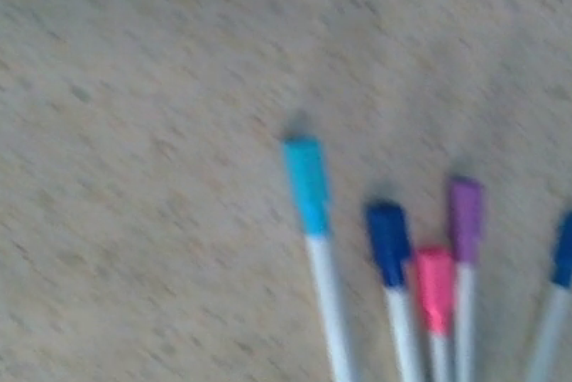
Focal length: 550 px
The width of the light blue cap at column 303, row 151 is 1.3 centimeters.
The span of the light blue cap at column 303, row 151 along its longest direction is 3.5 centimeters.
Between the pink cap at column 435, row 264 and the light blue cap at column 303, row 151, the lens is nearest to the light blue cap.
